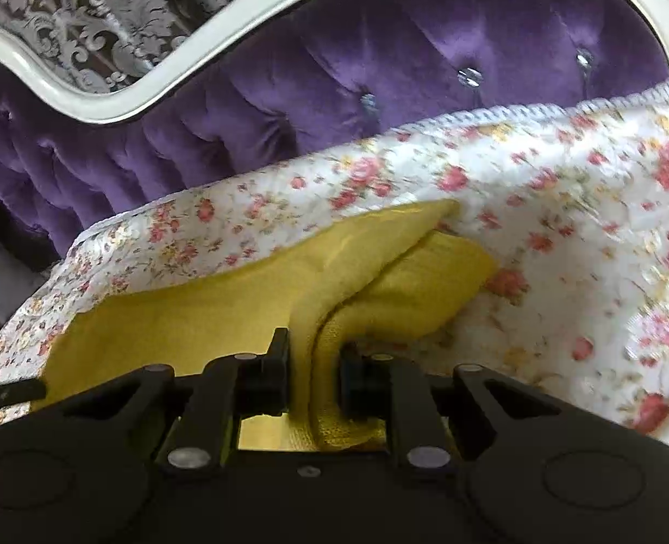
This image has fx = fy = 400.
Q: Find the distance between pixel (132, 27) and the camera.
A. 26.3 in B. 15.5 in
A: B.
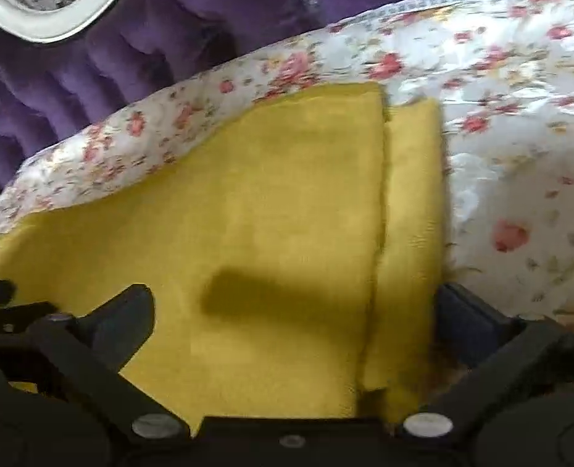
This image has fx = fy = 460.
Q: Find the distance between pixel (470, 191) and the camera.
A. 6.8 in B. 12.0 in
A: A.
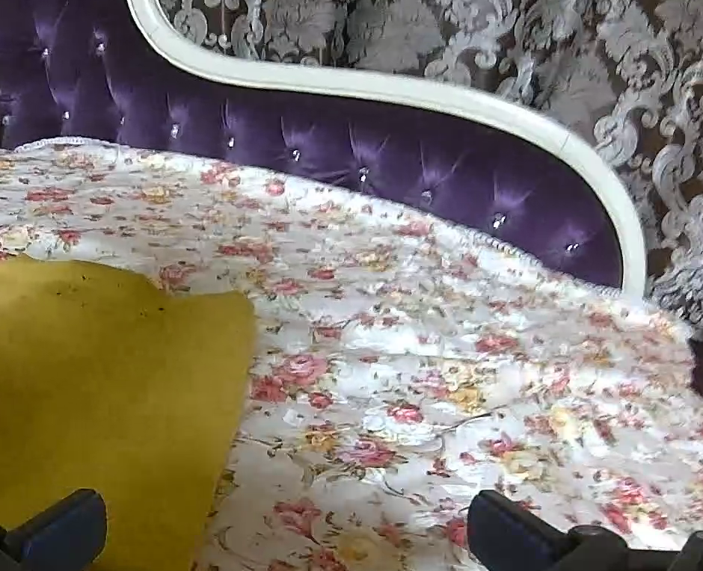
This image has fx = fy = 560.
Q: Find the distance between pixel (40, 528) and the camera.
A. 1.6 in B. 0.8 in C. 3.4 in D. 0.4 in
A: C.
